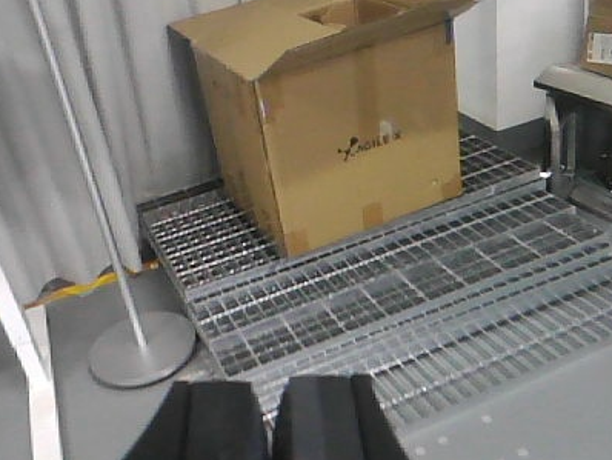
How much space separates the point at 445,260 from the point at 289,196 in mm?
393

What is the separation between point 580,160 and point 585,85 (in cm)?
23.7

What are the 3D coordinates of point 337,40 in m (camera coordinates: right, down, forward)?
(0.060, -0.359, 1.444)

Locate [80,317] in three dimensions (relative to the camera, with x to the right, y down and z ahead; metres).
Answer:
(-0.589, 0.230, 1.959)

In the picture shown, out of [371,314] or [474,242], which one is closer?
[371,314]

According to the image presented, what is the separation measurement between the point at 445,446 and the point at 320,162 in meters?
0.631

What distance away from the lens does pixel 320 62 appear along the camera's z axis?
153.7cm

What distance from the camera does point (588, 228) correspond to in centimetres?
179.6

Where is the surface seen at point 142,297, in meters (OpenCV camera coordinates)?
(-0.436, 0.181, 2.002)

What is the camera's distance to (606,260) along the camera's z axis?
5.815ft

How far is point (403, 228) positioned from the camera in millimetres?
1785

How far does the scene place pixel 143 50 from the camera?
6.552 ft

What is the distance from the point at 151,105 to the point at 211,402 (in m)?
2.047

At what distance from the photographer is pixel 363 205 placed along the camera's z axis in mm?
1730

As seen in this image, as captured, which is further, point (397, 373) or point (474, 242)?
point (474, 242)

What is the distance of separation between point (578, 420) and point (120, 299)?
116.0cm

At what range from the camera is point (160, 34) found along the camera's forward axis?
1996mm

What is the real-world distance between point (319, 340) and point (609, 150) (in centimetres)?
94.4

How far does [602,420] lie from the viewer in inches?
57.51

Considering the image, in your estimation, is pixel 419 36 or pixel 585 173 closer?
pixel 419 36

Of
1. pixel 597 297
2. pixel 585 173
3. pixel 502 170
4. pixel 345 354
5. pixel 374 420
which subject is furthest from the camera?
pixel 585 173

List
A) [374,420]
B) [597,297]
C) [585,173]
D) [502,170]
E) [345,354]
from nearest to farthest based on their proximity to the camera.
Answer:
1. [374,420]
2. [345,354]
3. [597,297]
4. [502,170]
5. [585,173]

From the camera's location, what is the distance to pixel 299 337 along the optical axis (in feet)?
5.240
